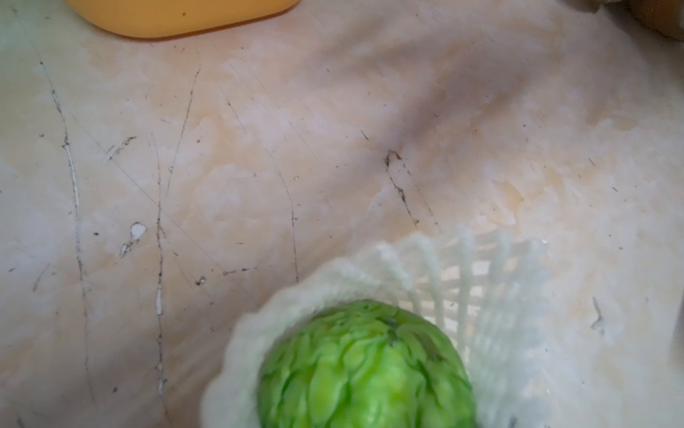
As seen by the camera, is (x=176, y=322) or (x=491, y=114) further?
(x=491, y=114)

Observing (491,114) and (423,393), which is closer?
(423,393)

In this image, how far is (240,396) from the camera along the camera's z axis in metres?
0.093

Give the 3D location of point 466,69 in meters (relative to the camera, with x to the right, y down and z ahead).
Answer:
(0.091, -0.097, 0.235)

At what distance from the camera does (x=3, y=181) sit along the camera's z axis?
152 mm

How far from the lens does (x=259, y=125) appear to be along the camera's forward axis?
0.607 feet

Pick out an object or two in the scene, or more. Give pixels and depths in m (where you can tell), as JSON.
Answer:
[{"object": "white foam net", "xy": [489, 296]}, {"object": "scratched pale tabletop", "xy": [197, 169], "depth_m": 0.167}]

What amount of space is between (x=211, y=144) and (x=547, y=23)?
29.8cm

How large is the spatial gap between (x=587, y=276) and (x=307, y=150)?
0.165 m

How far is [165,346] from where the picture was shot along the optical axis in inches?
5.04

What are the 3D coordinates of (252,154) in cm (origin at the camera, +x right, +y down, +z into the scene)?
(-4.6, -2.8, 17.6)

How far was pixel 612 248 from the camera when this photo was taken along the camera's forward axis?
17.8 centimetres

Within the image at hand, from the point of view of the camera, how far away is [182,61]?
19.9cm

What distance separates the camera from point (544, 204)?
0.186 metres

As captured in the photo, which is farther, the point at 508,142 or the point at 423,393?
the point at 508,142

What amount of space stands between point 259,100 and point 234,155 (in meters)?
0.039

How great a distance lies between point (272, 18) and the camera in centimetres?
22.9

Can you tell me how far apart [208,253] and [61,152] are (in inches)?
3.27
